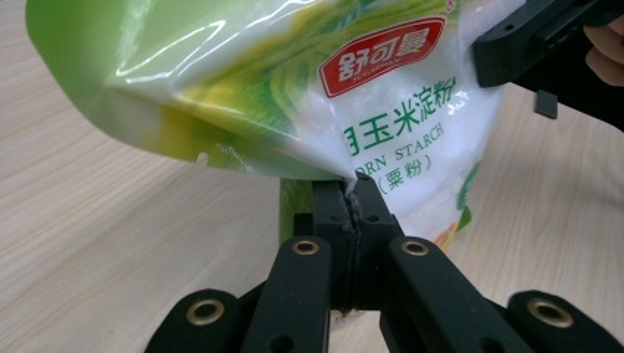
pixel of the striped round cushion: striped round cushion not visible
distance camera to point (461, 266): 0.20m
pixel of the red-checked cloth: not visible
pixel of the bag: (295, 94)
